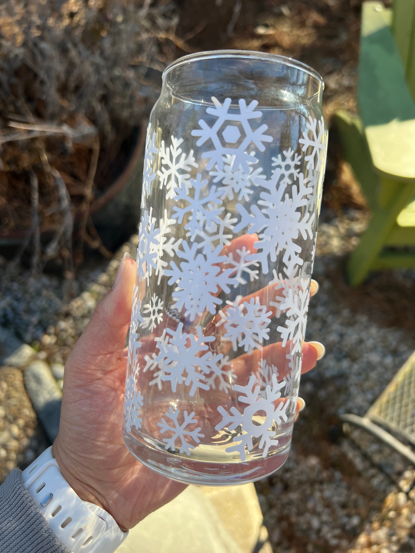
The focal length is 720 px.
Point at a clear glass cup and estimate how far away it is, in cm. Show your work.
Pixel: (226, 266)
Opposite edges: (202, 481), (245, 53)
Apparent size = sqrt((245 - 202)^2 + (481 - 53)^2) = 430 px
Actual size ≈ 15.5 cm
Distance = focal length * actual size / apparent size = 720 * 15.5 / 430 = 26.0 cm
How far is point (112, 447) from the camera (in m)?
0.32
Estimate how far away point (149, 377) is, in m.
0.27
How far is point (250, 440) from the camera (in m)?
0.26
